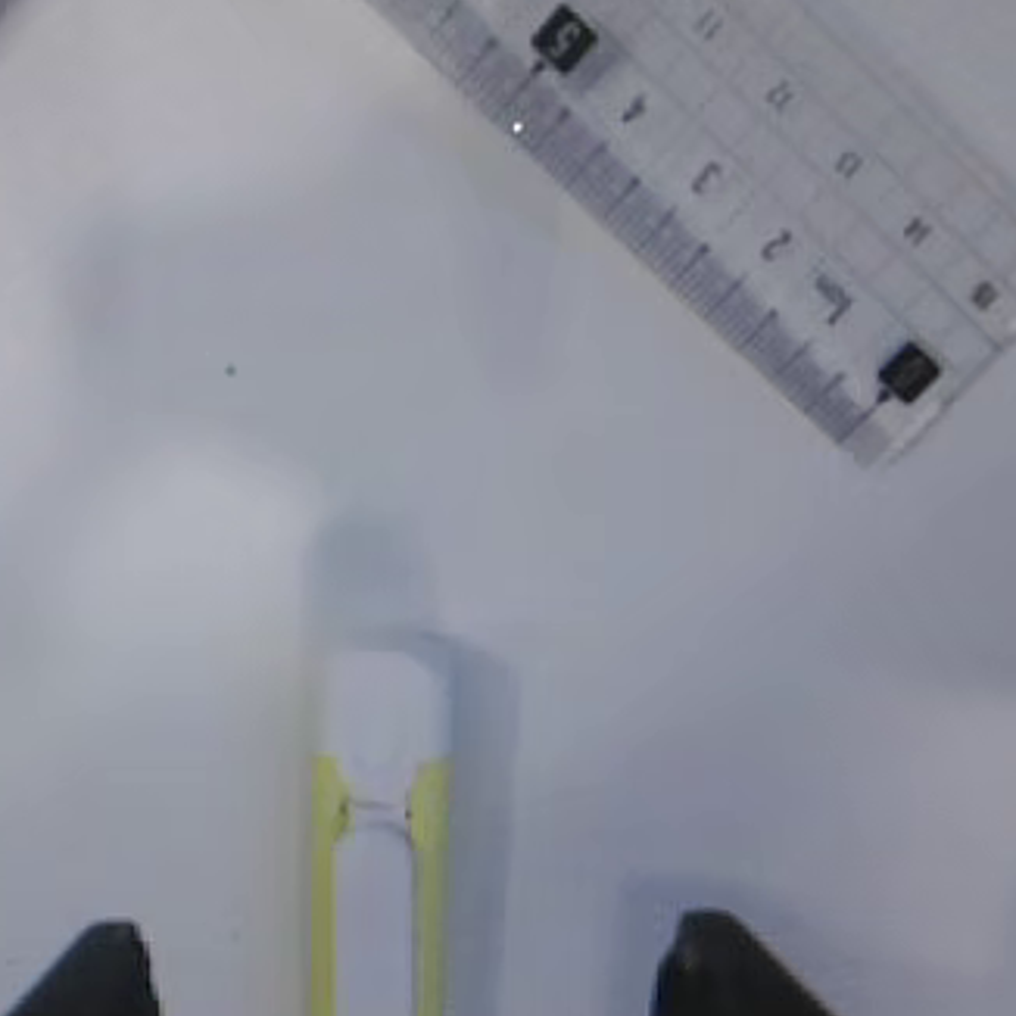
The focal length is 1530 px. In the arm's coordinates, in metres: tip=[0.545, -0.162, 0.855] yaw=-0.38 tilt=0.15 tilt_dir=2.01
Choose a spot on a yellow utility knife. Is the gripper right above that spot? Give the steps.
Yellow utility knife: at (388, 693)
Where the gripper would land: (435, 739)
Gap right in the image ≈ -0.005 m
Gap up in the image ≈ 0.004 m
Image right, in the arm's axes = (cos(yaw), sin(yaw)) = (cos(-0.38), sin(-0.38)) = (0.929, -0.371)
Image up, in the arm's axes = (-sin(yaw), cos(yaw)) = (0.371, 0.929)
Move = gap right × image right + gap up × image up = -0.005 × (0.929, -0.371) + 0.004 × (0.371, 0.929) = (-0.003, 0.006) m
Target = tip + move = (0.545, -0.162) + (-0.003, 0.006) = (0.542, -0.156) m
Length of the move = √((-0.003)² + 0.006²) = 0.007 m
Lined up (within 0.02 m)? 0.007 < 0.02, so yes
